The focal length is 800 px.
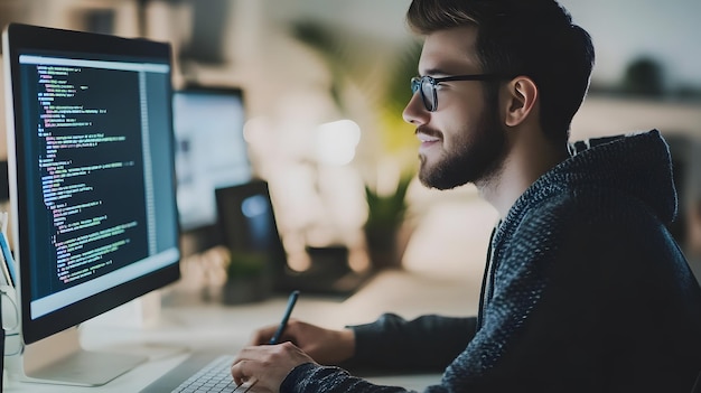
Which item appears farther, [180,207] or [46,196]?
[180,207]

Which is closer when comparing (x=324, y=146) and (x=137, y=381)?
(x=137, y=381)

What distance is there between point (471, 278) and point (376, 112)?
2.09 ft

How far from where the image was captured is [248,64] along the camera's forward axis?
2.70 meters

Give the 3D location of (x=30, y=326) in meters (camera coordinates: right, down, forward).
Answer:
(-0.44, 0.18, 1.09)

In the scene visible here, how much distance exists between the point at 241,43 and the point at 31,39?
5.40ft

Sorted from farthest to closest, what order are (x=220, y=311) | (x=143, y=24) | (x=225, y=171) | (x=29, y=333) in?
(x=143, y=24)
(x=225, y=171)
(x=220, y=311)
(x=29, y=333)

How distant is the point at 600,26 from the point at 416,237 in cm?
94

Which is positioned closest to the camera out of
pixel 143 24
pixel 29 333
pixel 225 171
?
pixel 29 333

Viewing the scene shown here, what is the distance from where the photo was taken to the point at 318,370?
112cm

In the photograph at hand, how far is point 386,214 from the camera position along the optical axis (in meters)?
2.24

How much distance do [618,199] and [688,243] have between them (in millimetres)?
1878

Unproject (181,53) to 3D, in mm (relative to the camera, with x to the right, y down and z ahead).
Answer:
(-566, -482, 2688)

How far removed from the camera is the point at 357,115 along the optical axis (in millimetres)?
2605

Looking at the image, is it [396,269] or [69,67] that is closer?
[69,67]

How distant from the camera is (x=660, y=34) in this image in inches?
105

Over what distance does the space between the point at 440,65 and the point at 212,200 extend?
0.94 m

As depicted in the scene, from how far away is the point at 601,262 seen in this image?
963 millimetres

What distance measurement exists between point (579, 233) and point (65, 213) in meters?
0.72

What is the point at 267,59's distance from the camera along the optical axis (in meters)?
2.70

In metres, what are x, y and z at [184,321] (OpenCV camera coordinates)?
(-0.35, 0.26, 1.66)

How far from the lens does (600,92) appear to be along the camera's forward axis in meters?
2.69

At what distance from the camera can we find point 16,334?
4.20 ft
